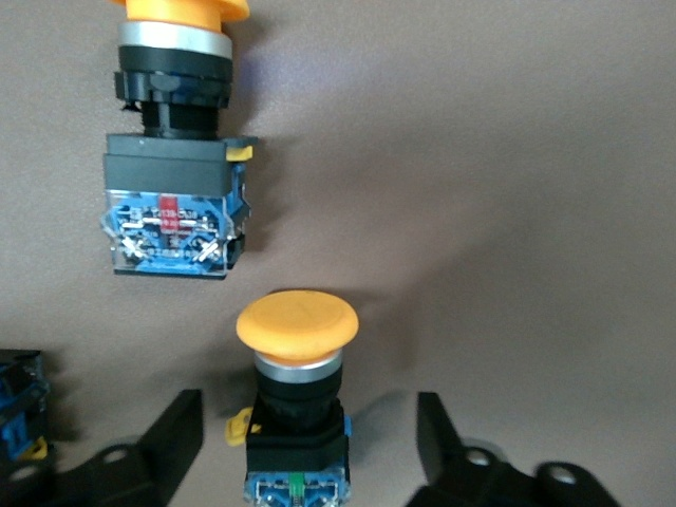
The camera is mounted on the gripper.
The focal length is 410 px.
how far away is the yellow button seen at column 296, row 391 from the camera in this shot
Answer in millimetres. 125 mm
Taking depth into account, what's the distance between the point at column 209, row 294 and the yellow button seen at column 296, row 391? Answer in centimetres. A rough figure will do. 5 cm
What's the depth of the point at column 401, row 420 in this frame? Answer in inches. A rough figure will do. 6 in
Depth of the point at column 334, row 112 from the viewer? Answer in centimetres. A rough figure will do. 13 cm
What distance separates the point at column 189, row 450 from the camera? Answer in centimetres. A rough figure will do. 14 cm
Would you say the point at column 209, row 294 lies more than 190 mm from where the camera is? nope
